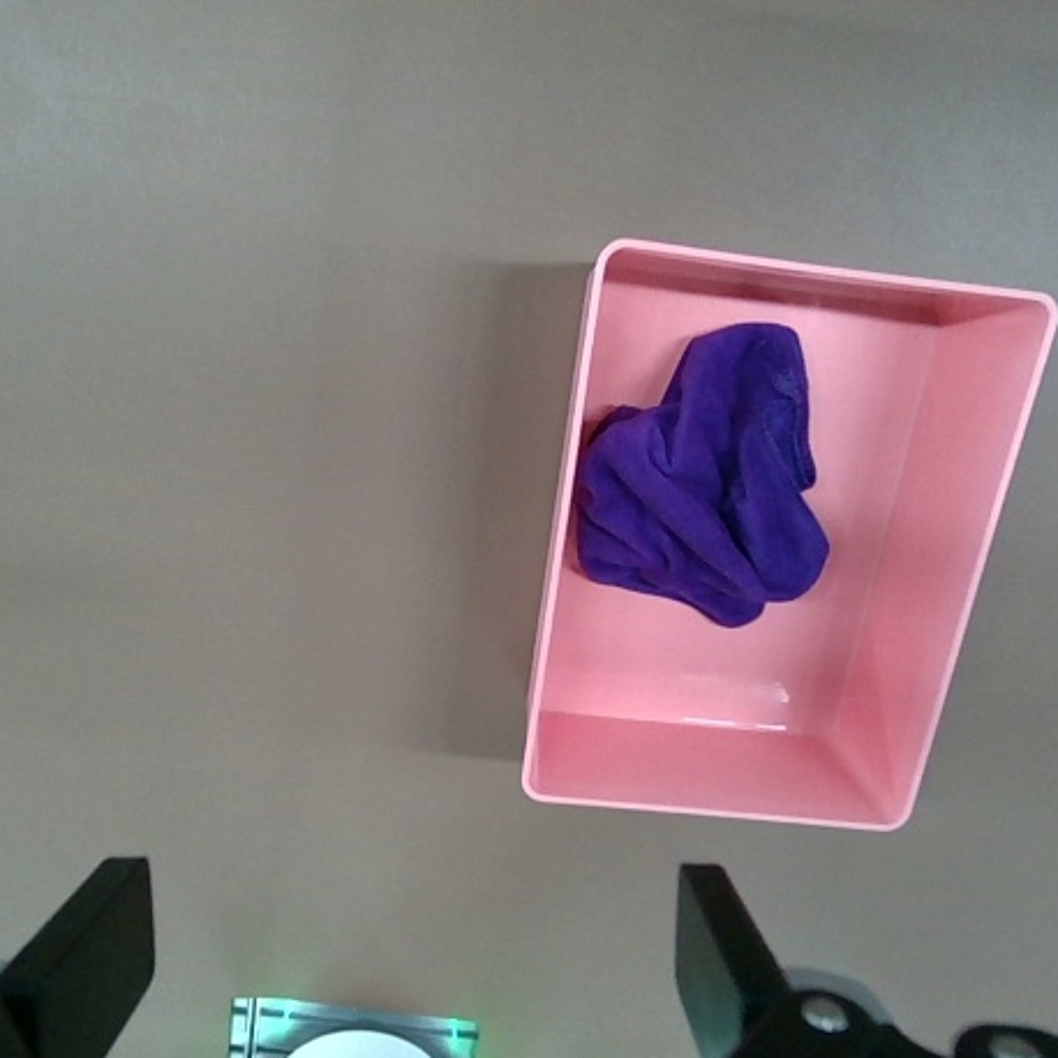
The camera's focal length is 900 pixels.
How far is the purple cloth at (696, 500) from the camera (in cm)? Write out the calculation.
Real size ≈ 16.6 cm
Opposite edges: (679, 365), (712, 617)
Size in pixels = √((712 − 679)² + (617 − 365)²) = 254 px
Depth = focal length × real size ÷ size in pixels = 900 × 16.6 ÷ 254 = 58.8 cm
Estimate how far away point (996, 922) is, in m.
0.692
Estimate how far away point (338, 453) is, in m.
0.570
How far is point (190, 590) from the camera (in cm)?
59.7
